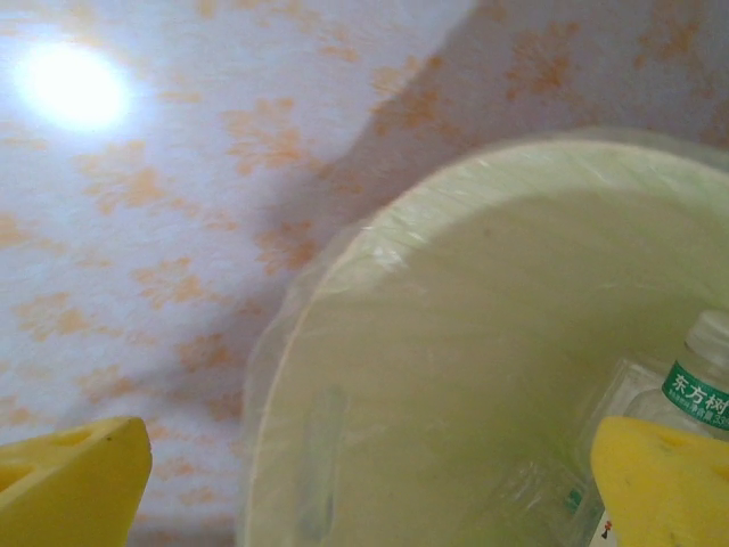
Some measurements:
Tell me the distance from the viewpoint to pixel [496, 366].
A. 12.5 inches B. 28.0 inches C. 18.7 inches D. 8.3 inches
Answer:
A
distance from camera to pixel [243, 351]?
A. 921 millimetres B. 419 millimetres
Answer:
B
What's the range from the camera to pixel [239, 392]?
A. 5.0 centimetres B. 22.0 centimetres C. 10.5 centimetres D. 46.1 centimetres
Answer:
D
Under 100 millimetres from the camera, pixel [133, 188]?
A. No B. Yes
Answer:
A
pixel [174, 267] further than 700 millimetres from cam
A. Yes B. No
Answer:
B
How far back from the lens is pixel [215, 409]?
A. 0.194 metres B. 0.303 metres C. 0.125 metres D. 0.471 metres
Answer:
D
